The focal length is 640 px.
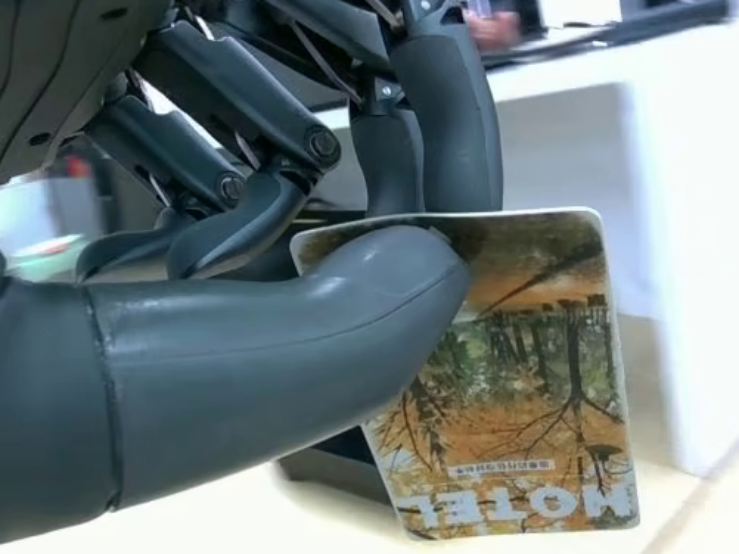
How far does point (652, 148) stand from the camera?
1.011 feet

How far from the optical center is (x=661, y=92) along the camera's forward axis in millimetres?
302

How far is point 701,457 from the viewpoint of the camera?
14.15 inches

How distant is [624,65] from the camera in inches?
12.03
